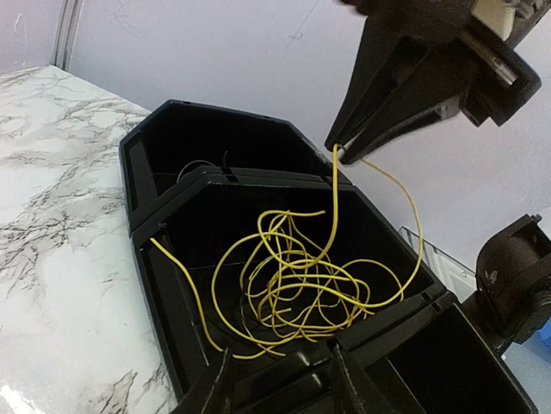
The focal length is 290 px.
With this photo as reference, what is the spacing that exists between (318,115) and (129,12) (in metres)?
0.370

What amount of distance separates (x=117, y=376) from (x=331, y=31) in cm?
41.5

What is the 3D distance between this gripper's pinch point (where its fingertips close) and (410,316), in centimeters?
8.4

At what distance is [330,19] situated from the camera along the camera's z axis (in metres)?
0.321

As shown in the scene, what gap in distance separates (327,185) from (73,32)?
57.9cm

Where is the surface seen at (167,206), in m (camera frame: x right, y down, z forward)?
(-0.068, -0.004, 0.165)

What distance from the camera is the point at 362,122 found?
0.147 meters

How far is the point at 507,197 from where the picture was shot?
36.2 centimetres

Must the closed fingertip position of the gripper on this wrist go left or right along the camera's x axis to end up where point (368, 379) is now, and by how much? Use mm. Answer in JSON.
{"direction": "right", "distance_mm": 24}

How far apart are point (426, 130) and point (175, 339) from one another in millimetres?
385

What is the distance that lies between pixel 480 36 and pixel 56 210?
29.2 centimetres

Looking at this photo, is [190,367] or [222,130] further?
[222,130]

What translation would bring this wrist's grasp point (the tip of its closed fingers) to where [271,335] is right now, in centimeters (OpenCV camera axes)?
(-0.7, 3.0, 9.5)

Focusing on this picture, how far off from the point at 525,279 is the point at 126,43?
0.612 metres

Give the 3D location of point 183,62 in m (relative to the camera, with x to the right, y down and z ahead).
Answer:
(-0.150, -0.231, 0.391)

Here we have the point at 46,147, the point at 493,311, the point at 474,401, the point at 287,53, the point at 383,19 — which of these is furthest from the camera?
the point at 287,53

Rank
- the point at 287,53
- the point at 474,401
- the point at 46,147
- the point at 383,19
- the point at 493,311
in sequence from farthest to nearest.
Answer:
the point at 287,53 > the point at 46,147 > the point at 493,311 > the point at 474,401 > the point at 383,19

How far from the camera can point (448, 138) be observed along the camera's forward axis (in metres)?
0.353

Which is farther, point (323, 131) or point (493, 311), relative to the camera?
point (323, 131)

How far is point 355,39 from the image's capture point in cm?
32.6

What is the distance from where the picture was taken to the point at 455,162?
365 millimetres

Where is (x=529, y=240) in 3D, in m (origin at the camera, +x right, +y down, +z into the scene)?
(0.210, 0.023, 0.182)

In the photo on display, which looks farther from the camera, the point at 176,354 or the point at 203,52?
the point at 203,52

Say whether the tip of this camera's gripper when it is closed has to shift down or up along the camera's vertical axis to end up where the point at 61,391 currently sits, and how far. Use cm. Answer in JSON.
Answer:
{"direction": "down", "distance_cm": 3.9}

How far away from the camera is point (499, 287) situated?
0.186 meters

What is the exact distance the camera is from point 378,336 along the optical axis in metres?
0.122

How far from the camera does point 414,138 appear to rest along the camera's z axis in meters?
0.368
